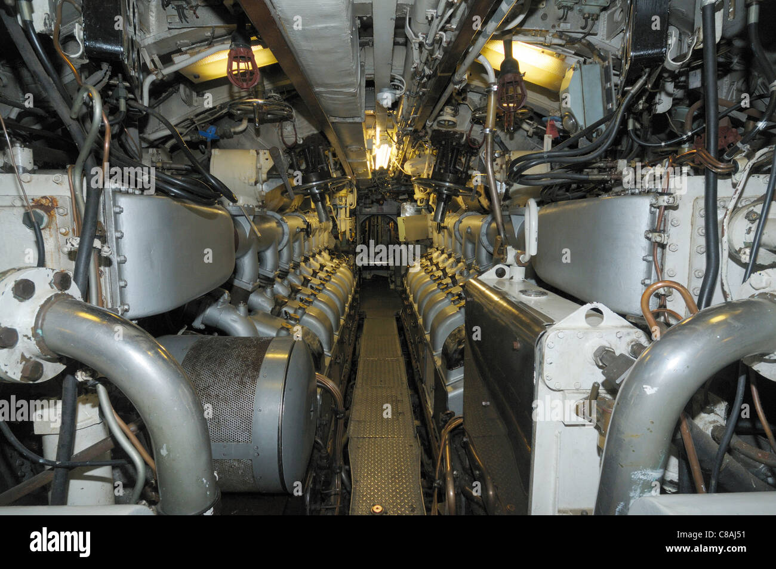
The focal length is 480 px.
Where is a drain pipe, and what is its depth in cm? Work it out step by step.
Location: (144, 393)
Opposite edges: (68, 297), (217, 500)
Apparent span = sqrt((217 - 68)^2 + (500 - 297)^2) = 252 px
Actual span: about 56.6 cm
Distance = focal length * actual span / apparent span = 480 * 56.6 / 252 = 107.8 cm
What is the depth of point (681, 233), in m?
1.199
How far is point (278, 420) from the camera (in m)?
1.568
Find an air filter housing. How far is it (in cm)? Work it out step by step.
Location: (253, 406)
Opposite edges: (224, 337), (290, 492)
Apparent span = sqrt((290 - 224)^2 + (492 - 337)^2) = 168 px
Actual span: about 56.5 cm
Distance = focal length * actual span / apparent span = 480 * 56.5 / 168 = 161.4 cm
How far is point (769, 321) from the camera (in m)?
0.962
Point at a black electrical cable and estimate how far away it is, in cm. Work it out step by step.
Location: (597, 144)
Opposite edges: (511, 180), (648, 76)
Apparent span = sqrt((648 - 511)^2 + (180 - 76)^2) = 172 px
Actual span: about 54.9 cm
Distance = focal length * actual span / apparent span = 480 * 54.9 / 172 = 153.2 cm
